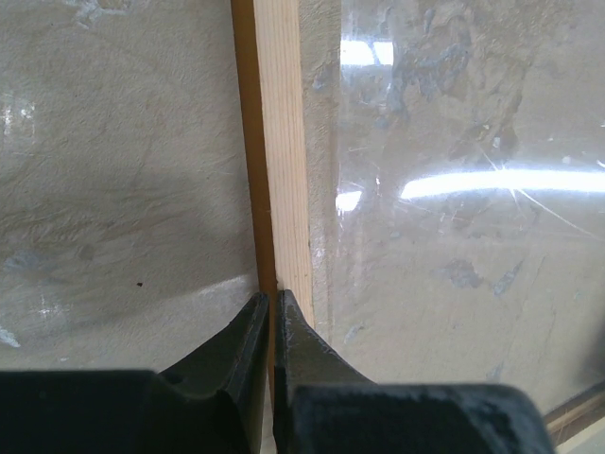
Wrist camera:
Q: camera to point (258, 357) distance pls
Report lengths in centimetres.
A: 9.5
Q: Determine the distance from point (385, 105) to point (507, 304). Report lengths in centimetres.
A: 15.9
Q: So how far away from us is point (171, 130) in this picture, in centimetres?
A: 13.5
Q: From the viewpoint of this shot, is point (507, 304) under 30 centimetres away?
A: yes
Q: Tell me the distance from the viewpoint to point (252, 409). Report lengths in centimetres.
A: 7.6
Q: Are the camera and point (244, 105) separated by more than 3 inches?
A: yes
